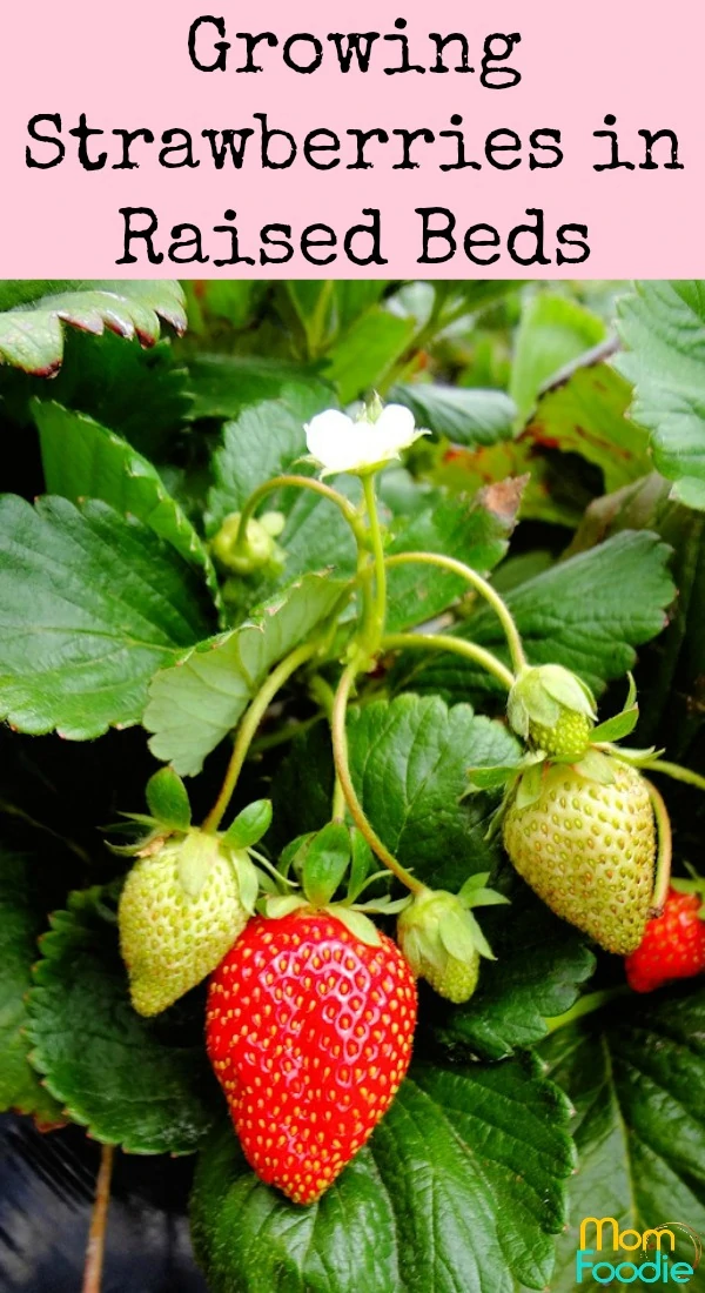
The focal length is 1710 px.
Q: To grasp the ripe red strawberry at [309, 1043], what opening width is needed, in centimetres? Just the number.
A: 3.2
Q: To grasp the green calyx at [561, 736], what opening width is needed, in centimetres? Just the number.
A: 2.8
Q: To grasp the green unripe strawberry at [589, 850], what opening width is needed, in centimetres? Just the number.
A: 2.2
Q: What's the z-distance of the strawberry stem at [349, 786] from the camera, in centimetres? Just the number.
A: 27.2
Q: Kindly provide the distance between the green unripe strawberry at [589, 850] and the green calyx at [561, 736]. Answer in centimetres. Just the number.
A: 1.9
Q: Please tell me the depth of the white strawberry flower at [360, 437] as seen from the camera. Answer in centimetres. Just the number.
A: 26.8
